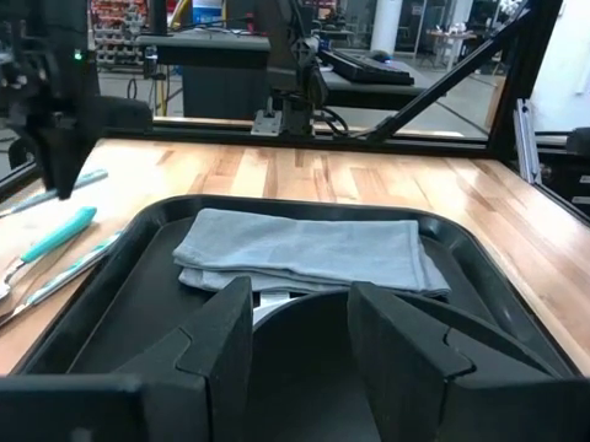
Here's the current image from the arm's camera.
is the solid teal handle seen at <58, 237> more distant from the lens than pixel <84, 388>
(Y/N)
Y
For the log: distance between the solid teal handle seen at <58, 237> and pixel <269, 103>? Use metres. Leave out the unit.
0.522
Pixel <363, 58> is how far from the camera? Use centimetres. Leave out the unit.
123.5
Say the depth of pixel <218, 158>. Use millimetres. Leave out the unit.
664
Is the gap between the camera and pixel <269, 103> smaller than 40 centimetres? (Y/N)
N
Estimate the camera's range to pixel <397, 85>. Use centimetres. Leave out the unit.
104.4
